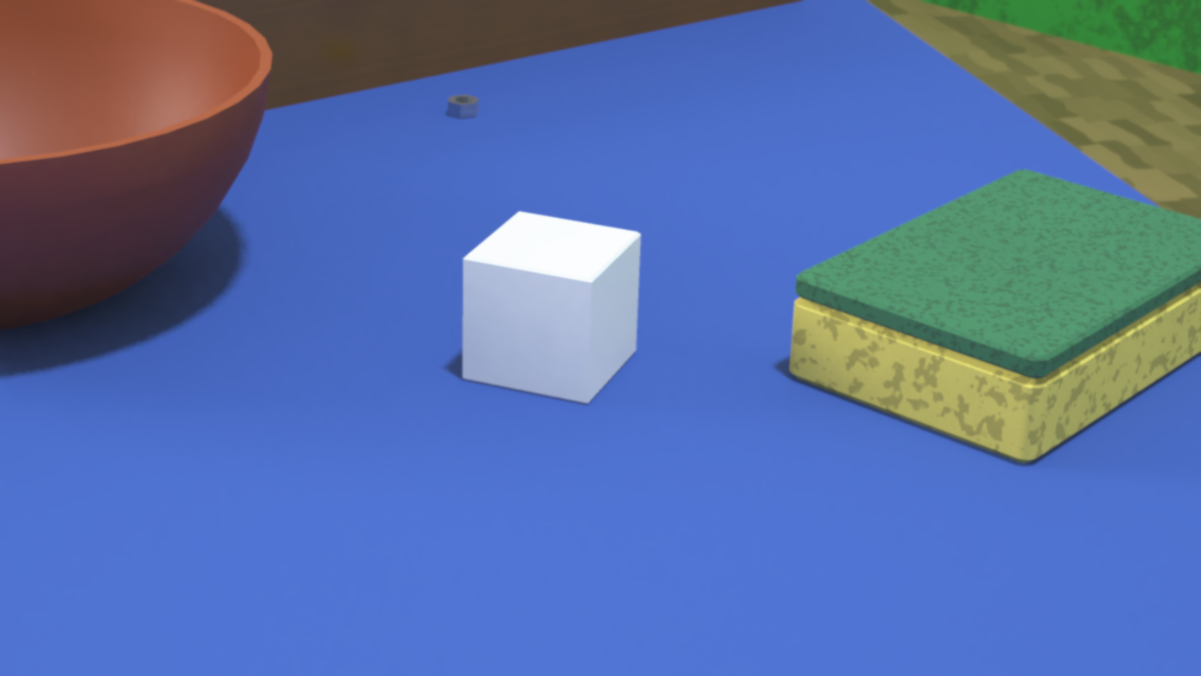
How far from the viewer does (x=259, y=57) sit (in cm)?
60.1

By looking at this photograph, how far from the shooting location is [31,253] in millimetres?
536

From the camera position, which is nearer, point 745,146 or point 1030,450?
point 1030,450

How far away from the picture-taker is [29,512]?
1.618ft

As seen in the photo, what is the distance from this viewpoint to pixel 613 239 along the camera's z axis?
1.837 feet

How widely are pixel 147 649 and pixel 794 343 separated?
0.194m

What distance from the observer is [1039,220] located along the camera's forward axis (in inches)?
23.45

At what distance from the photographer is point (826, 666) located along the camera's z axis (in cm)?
44.6

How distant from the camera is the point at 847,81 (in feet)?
2.611

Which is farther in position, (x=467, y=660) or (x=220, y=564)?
(x=220, y=564)

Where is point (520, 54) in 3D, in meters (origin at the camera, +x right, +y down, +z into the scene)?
(-0.029, -0.104, 0.807)

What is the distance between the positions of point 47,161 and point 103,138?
0.440 feet

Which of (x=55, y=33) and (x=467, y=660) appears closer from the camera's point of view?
(x=467, y=660)

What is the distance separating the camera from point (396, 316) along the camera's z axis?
0.596 metres

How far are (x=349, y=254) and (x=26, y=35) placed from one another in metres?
0.122

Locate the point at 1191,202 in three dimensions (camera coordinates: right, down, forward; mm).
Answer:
(895, -206, 3338)

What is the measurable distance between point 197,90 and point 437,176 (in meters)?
0.088

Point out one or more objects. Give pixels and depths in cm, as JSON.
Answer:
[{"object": "sponge", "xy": [1005, 312], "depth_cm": 53.9}]
